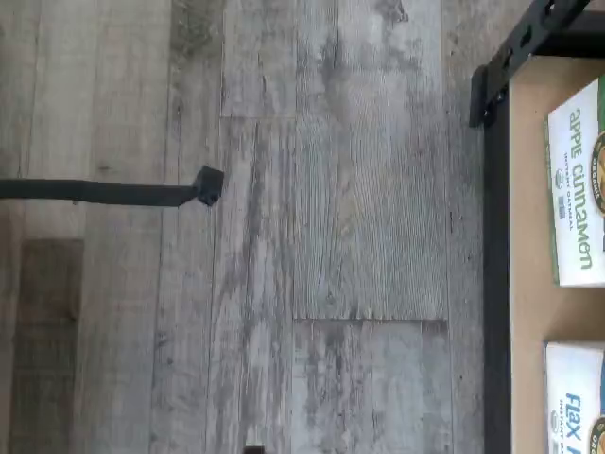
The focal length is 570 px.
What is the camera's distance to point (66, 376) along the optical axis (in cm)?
48.4

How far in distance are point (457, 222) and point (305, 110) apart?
0.17 metres

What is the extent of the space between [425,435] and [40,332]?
33.6 centimetres

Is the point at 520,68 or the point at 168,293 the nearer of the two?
the point at 520,68

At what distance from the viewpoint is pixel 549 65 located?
430mm

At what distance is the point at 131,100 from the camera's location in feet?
1.69

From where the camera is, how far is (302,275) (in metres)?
0.49

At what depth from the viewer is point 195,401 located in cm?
47.8

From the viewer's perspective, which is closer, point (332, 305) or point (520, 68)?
point (520, 68)

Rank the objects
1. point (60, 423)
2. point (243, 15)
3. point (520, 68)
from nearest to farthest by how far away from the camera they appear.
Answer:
point (520, 68) < point (60, 423) < point (243, 15)

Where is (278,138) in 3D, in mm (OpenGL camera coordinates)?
(-29, 88, -505)

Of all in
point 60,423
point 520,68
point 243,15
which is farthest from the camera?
point 243,15

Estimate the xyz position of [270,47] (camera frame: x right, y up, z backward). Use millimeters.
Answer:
(-36, 171, -517)

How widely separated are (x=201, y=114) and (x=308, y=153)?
0.10 metres

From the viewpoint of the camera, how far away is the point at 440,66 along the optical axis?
1.680 feet

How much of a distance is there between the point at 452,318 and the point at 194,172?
10.08 inches

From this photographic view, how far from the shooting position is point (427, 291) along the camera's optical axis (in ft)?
1.59

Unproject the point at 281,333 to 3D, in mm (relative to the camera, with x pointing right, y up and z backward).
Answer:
(-25, -81, -482)

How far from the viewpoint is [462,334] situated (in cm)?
47.9

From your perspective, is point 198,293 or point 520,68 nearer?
point 520,68

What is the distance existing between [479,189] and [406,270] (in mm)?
95

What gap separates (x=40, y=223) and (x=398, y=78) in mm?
341

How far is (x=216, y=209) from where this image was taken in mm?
498
